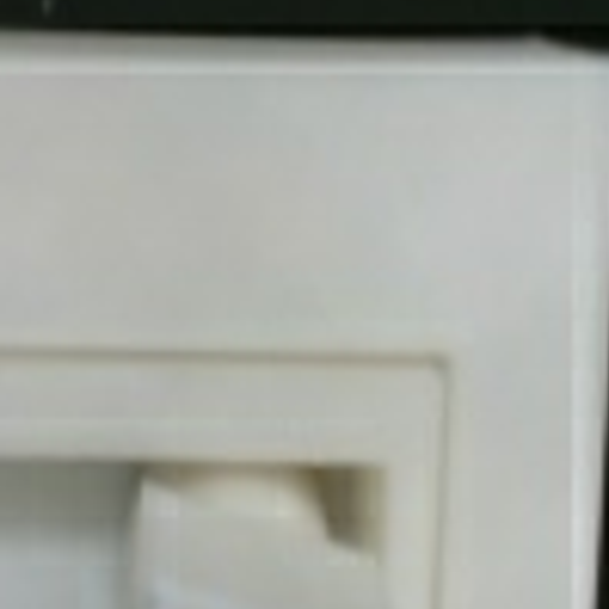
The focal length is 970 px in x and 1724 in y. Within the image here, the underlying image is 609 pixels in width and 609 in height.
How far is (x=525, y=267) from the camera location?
12.6 cm

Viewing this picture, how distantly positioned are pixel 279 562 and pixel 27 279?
0.120 feet

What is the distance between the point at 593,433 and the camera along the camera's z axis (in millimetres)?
130

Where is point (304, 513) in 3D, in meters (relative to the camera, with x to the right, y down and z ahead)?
(0.000, 0.016, 0.128)

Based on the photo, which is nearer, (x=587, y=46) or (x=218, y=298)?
(x=218, y=298)

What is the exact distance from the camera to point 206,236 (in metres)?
0.119

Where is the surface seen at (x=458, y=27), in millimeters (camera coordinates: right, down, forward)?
(23, -24, 150)

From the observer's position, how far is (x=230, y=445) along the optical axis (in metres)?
0.123

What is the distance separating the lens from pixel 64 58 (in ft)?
0.376

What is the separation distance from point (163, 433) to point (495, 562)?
45mm

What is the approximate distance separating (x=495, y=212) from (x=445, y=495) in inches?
0.85

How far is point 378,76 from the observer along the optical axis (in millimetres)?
120

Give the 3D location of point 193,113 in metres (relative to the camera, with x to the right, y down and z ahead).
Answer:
(-0.013, -0.013, 0.117)

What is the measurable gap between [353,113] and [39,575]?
67 mm

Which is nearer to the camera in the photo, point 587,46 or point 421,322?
point 421,322

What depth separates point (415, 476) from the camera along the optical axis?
12.7cm

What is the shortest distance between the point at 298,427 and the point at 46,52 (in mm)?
41

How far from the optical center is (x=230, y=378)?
12.2 centimetres

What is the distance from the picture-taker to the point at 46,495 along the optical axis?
148 mm

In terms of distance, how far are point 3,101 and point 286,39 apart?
48mm
